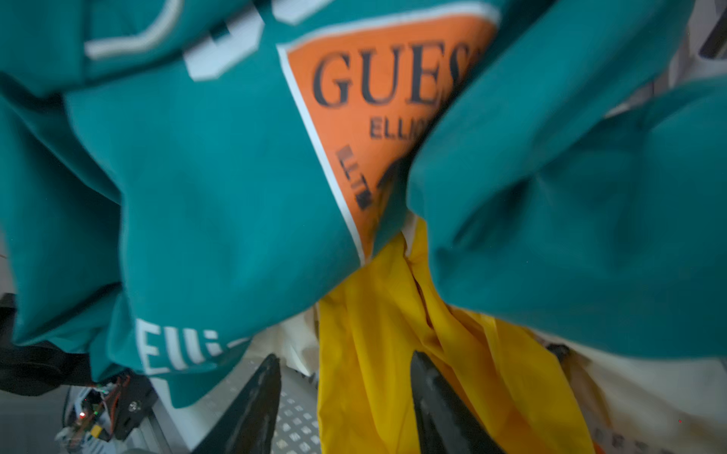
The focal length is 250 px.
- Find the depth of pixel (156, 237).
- 0.097 meters.
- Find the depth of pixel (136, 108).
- 0.096 meters.
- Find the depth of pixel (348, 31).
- 0.078 meters.
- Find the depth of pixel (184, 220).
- 0.097 meters.
